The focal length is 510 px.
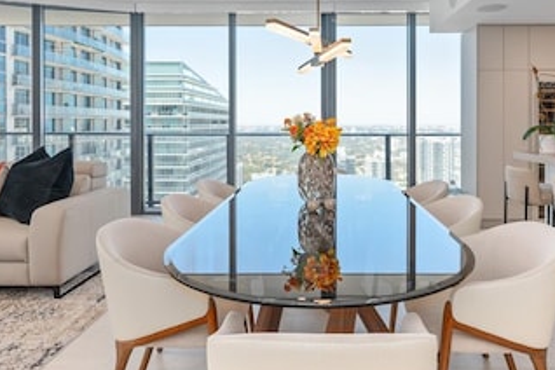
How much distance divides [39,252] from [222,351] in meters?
2.73

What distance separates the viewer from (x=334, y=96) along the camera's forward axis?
5933mm

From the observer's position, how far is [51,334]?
9.82ft

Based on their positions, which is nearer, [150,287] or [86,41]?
[150,287]

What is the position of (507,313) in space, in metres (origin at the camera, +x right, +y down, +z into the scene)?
(0.76, 0.42, 1.67)

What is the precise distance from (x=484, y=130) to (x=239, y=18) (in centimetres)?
310

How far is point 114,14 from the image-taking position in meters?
6.08

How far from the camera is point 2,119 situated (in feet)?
19.5

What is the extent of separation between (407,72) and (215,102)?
7.62 ft

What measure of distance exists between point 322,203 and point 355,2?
3887 millimetres

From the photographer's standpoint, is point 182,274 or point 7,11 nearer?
point 182,274

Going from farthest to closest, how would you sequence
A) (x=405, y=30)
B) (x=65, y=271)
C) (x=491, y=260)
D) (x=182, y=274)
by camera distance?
(x=405, y=30) → (x=65, y=271) → (x=491, y=260) → (x=182, y=274)

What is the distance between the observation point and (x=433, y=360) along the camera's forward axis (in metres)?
1.13

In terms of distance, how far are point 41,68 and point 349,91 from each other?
3583 millimetres

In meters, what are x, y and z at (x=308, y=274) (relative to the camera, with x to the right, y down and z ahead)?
(0.10, 0.26, 1.53)

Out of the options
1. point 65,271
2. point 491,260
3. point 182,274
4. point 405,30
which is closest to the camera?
point 182,274

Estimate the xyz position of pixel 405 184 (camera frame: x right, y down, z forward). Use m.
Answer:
(1.58, -0.03, 6.10)

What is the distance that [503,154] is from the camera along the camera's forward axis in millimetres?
5330

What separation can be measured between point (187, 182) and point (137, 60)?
160 cm

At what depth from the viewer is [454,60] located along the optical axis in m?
5.83

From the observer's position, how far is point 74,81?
6.13m

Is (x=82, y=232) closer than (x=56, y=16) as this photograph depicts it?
Yes

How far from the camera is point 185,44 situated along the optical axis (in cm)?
609
